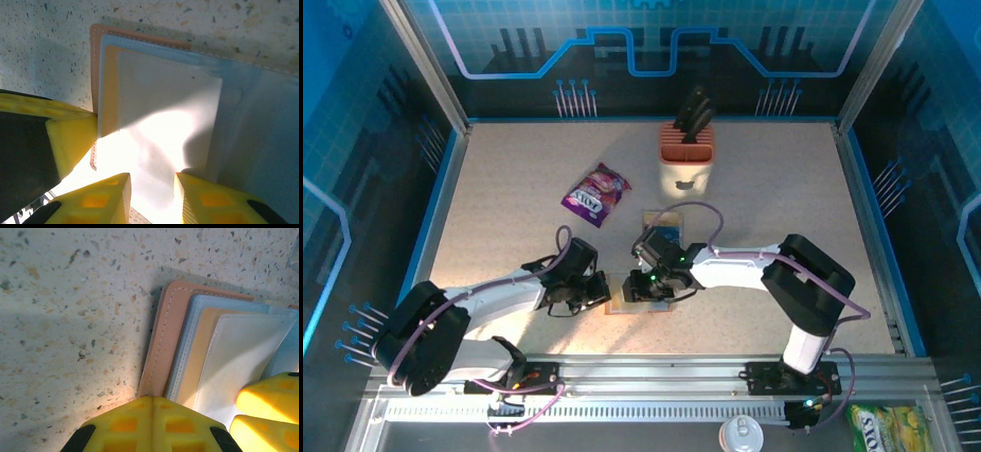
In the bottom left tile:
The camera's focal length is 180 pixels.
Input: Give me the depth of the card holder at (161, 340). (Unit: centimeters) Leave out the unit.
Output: 8
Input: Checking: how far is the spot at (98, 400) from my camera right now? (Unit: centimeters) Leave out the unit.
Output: 8
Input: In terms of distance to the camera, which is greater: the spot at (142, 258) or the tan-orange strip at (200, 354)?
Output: tan-orange strip at (200, 354)
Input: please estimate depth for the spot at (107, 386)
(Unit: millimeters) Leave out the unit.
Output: 81
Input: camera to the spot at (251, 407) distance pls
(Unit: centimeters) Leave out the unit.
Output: 12
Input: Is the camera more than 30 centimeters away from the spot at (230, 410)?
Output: No
